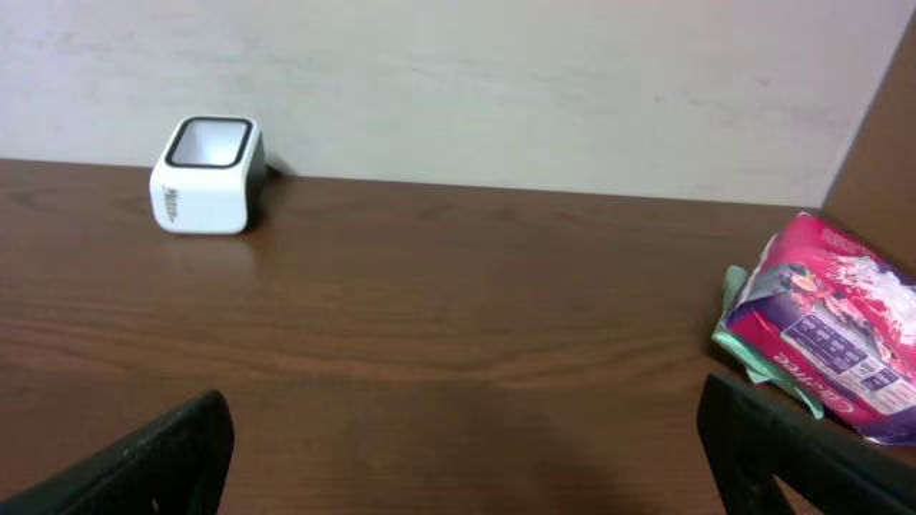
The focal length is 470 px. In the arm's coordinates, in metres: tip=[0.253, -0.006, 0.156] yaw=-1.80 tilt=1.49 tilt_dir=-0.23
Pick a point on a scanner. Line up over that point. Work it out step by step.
Scanner: pixel (211, 175)
Spot straight below the gripper: below the image
Error right in the image: about -0.218 m
Error up in the image: about 0.334 m
Image right, in the arm's axes = (cos(yaw), sin(yaw)) = (cos(-1.80), sin(-1.80)) = (-0.227, -0.974)
Image up, in the arm's axes = (-sin(yaw), cos(yaw)) = (0.974, -0.227)
Move = error right * image right + error up * image up = -0.218 * (-0.227, -0.974) + 0.334 * (0.974, -0.227) = (0.375, 0.137) m
Goal = tip + move = (0.253, -0.006) + (0.375, 0.137) = (0.628, 0.131) m
Distance to move = sqrt(0.375^2 + 0.137^2) = 0.399 m
Lined up to begin with (within 0.02 m)? 0.399 >= 0.02, so no
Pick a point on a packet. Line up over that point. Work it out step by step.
Packet: pixel (839, 332)
Spot straight below the gripper: below the image
Error right in the image: about 0.243 m
Error up in the image: about 0.160 m
Image right, in the arm's axes = (cos(yaw), sin(yaw)) = (cos(-1.80), sin(-1.80)) = (-0.227, -0.974)
Image up, in the arm's axes = (-sin(yaw), cos(yaw)) = (0.974, -0.227)
Move = error right * image right + error up * image up = 0.243 * (-0.227, -0.974) + 0.160 * (0.974, -0.227) = (0.101, -0.273) m
Goal = tip + move = (0.253, -0.006) + (0.101, -0.273) = (0.354, -0.279) m
Distance to move = sqrt(0.101^2 + (-0.273)^2) = 0.291 m
Lined up to begin with (within 0.02 m)? 0.291 >= 0.02, so no
